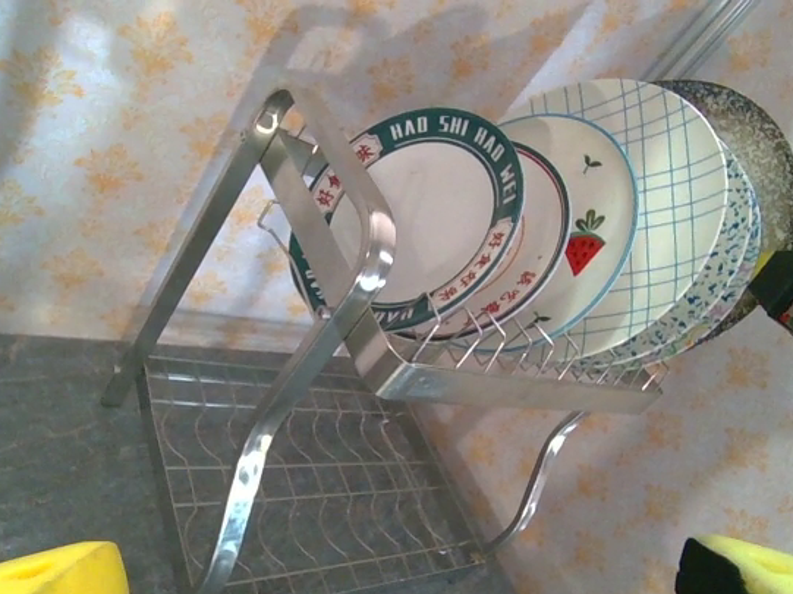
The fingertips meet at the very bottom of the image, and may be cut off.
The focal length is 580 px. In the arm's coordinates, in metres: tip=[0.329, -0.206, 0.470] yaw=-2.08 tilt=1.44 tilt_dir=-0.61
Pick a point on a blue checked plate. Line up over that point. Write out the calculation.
Blue checked plate: pixel (666, 178)
Going straight down, the gripper lands: below the image
Offset right in the image ≈ 0.199 m
Offset up in the image ≈ 0.382 m
Image right, in the arm's axes = (cos(yaw), sin(yaw)) = (cos(-2.08), sin(-2.08)) = (-0.487, -0.873)
Image up, in the arm's axes = (-sin(yaw), cos(yaw)) = (0.873, -0.487)
Move = offset right * image right + offset up * image up = 0.199 * (-0.487, -0.873) + 0.382 * (0.873, -0.487) = (0.237, -0.360) m
New position = tip + move = (0.329, -0.206) + (0.237, -0.360) = (0.566, -0.566) m
Distance to move = sqrt(0.237^2 + (-0.360)^2) = 0.431 m
Already lined up (within 0.02 m)? 0.431 >= 0.02, so no
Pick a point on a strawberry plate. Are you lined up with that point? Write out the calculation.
Strawberry plate: pixel (587, 219)
Going straight down, the gripper lands: below the image
Offset right in the image ≈ 0.164 m
Offset up in the image ≈ 0.362 m
Image right, in the arm's axes = (cos(yaw), sin(yaw)) = (cos(-2.08), sin(-2.08)) = (-0.487, -0.873)
Image up, in the arm's axes = (-sin(yaw), cos(yaw)) = (0.873, -0.487)
Move = offset right * image right + offset up * image up = 0.164 * (-0.487, -0.873) + 0.362 * (0.873, -0.487) = (0.236, -0.319) m
New position = tip + move = (0.329, -0.206) + (0.236, -0.319) = (0.565, -0.525) m
Distance to move = sqrt(0.236^2 + (-0.319)^2) = 0.397 m
Lined up (within 0.02 m)? 0.397 >= 0.02, so no
